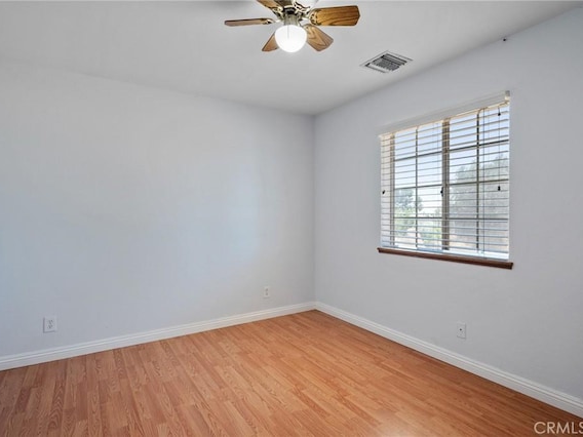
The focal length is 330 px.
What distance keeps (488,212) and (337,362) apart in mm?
1726

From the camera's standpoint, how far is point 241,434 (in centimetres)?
191

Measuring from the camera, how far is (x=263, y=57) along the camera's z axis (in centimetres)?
271

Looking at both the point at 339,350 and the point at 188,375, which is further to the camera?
the point at 339,350

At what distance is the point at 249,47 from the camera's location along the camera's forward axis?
2538 millimetres

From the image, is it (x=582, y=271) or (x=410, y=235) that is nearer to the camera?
(x=582, y=271)

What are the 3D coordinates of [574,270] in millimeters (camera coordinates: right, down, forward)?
(1791, 327, 2082)

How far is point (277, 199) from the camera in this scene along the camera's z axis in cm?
414

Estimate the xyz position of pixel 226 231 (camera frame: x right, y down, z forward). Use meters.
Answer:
(-0.74, 0.15, 3.76)

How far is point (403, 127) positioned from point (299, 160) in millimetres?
1504

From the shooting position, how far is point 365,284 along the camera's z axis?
3636 mm

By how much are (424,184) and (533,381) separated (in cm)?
170

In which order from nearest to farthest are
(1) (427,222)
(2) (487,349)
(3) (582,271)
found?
1. (3) (582,271)
2. (2) (487,349)
3. (1) (427,222)

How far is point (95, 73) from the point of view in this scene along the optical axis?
9.77 ft

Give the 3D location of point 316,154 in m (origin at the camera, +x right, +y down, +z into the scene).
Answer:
(0.34, -0.85, 4.39)

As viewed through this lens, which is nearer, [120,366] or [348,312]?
[120,366]

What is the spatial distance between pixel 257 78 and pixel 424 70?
153 cm

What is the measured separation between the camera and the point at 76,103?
2.98 metres

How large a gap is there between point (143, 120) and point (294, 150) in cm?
180

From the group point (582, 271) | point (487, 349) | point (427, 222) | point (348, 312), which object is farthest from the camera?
point (348, 312)

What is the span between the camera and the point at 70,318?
296 cm

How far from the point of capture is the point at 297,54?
268cm

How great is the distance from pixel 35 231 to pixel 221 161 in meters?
1.82
